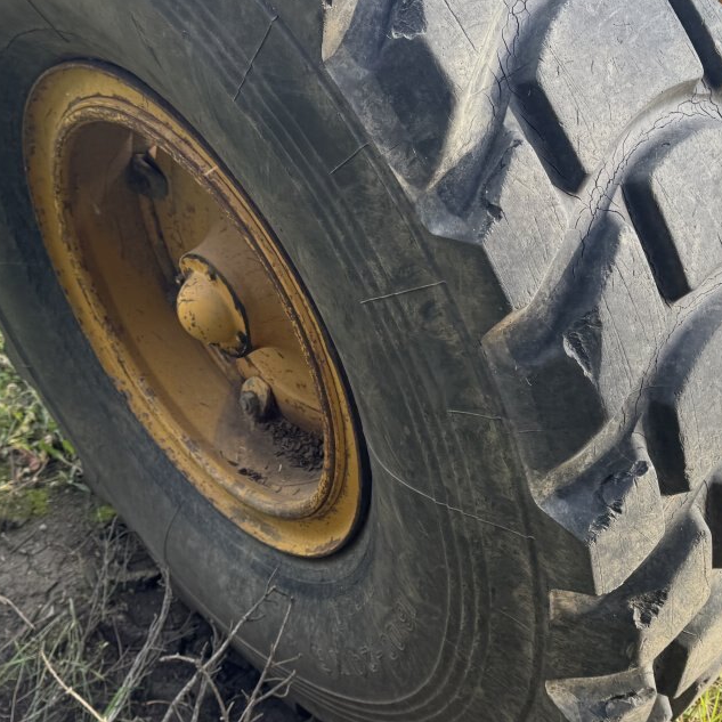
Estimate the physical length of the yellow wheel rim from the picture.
0.76 metres
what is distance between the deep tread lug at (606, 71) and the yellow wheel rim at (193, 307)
0.72 metres
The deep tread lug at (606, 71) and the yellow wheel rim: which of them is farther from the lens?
the yellow wheel rim
